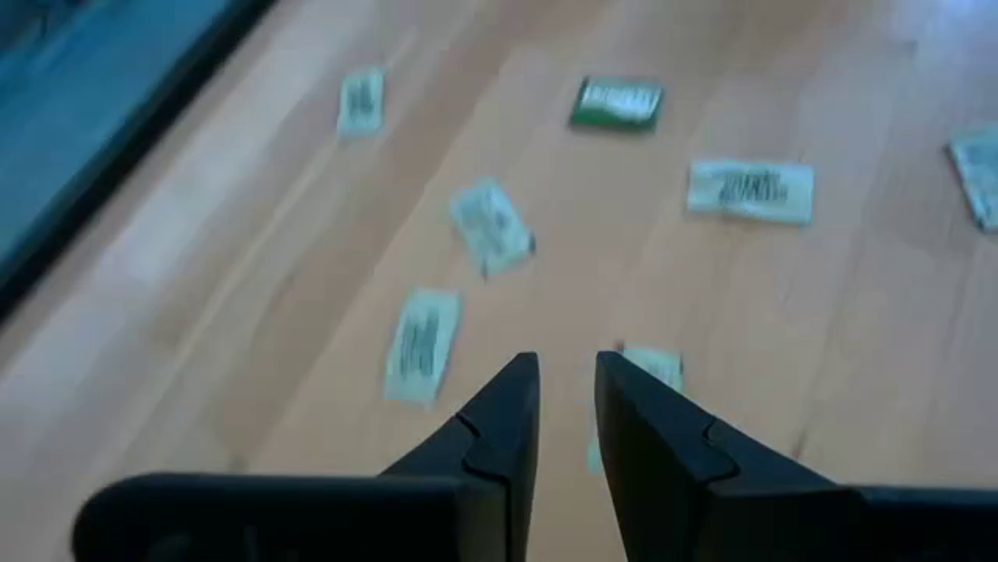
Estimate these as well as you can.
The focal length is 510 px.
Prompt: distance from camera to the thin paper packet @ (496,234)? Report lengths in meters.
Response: 0.298

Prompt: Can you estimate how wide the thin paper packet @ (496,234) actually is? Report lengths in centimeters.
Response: 3.5

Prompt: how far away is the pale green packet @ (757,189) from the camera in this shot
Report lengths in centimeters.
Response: 27.6

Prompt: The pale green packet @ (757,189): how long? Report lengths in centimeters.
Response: 6.4

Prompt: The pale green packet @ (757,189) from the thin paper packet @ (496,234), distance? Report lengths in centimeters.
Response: 14.7

